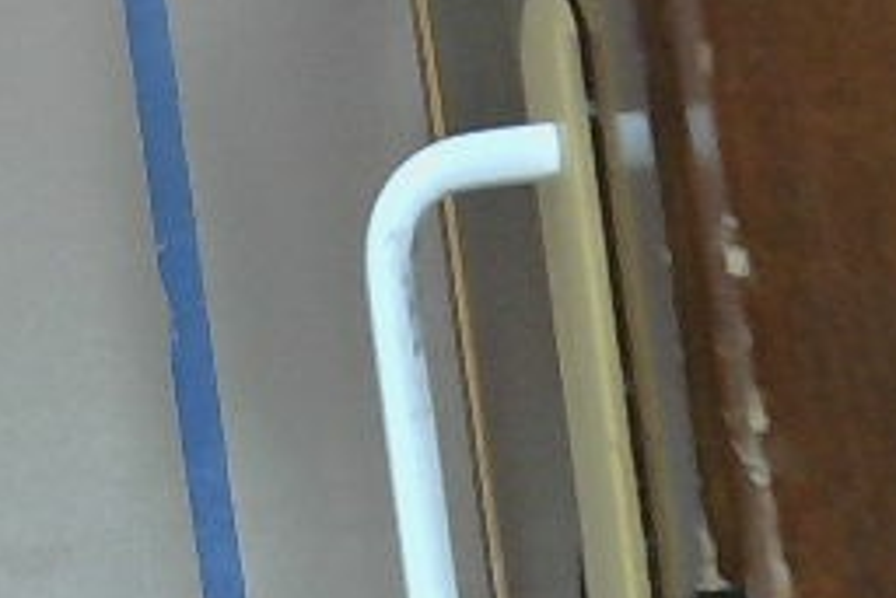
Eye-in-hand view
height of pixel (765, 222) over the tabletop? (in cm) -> 0.0 centimeters
